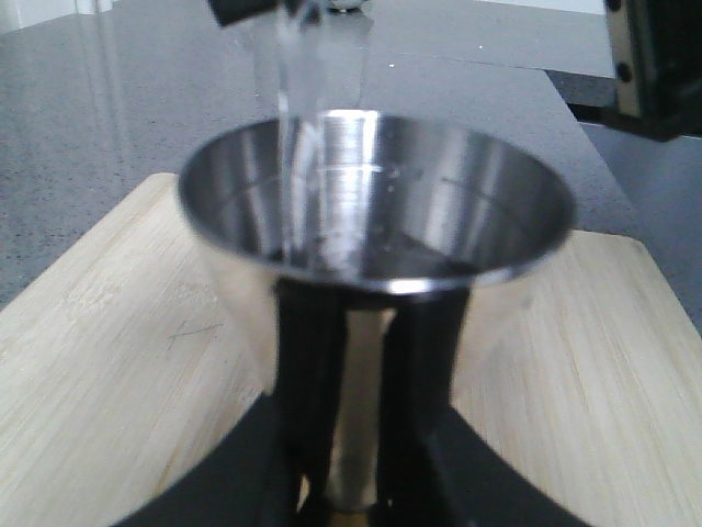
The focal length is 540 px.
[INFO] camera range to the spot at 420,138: 8.2 cm
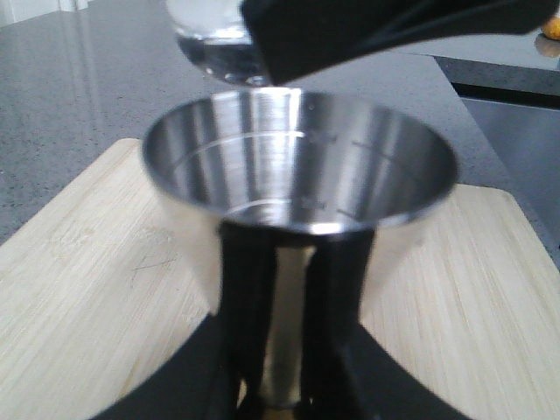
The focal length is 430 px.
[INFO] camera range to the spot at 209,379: 6.9 cm
